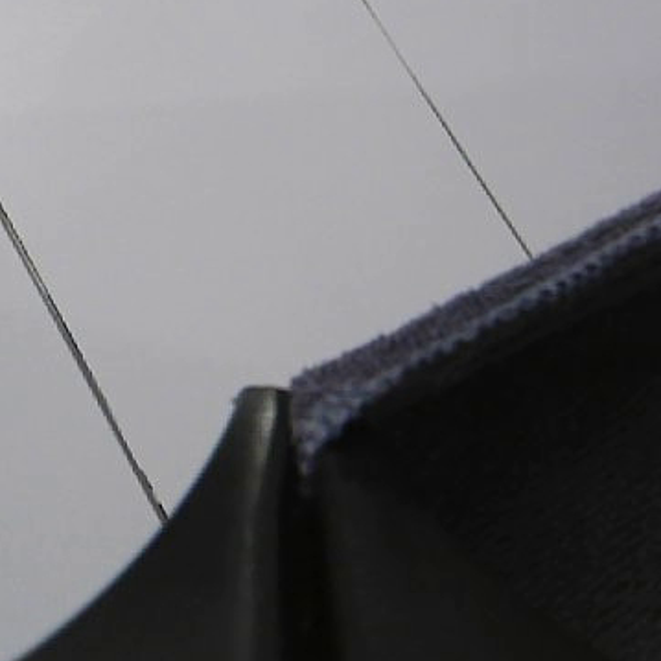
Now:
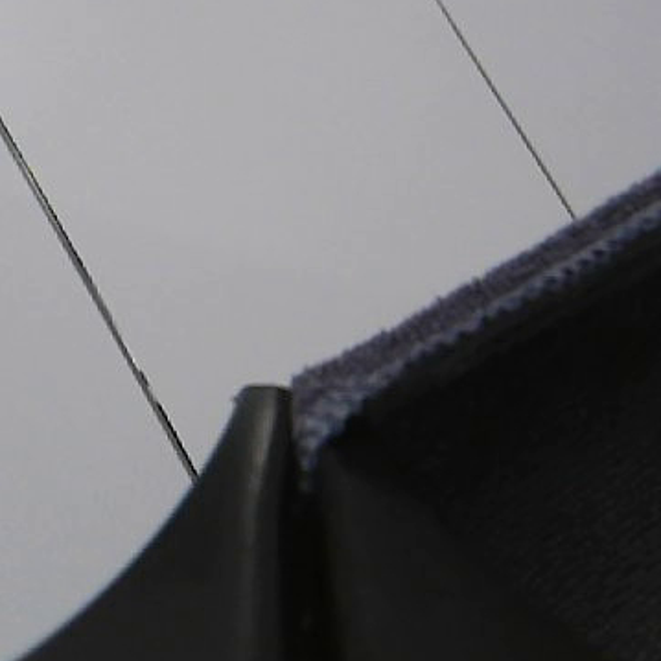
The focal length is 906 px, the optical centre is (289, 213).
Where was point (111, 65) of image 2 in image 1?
[123, 179]
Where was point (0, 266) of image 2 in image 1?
[12, 377]
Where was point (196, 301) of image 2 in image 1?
[202, 411]
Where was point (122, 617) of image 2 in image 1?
on the gripper
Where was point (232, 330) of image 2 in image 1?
hidden
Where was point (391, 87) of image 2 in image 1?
[392, 199]
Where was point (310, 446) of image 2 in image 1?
on the gripper
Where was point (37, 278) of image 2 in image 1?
[48, 389]
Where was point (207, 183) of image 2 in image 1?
[214, 293]
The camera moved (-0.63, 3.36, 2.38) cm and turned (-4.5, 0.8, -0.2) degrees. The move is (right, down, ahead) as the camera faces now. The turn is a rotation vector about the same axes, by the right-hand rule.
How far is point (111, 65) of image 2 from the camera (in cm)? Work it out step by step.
In image 1: (123, 179)
Lens distortion: small
With the camera's turn undone = (123, 179) rotated by (4.5, -0.8, 0.2) degrees = (109, 107)
Shift in y = 107 - 65 = 42 px
Pixels from centre = 107 - 213 = -106 px
Depth = (focal length * move down - pixels from centre * move ahead) / shift = (906 * 3.36 - (-106) * 2.38) / 42 = (3044.16 - (-252.28)) / 42 = 3296.44 / 42 = 78.5 cm
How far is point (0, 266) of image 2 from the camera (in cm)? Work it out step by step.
In image 1: (12, 377)
Lens distortion: small
With the camera's turn undone = (12, 377) rotated by (4.5, -0.8, 0.2) degrees = (1, 304)
Shift in y = 304 - 266 = 38 px
Pixels from centre = 304 - 213 = 91 px
Depth = (focal length * move down - pixels from centre * move ahead) / shift = (906 * 3.36 - 91 * 2.38) / 38 = (3044.16 - 216.58) / 38 = 2827.58 / 38 = 74.4 cm
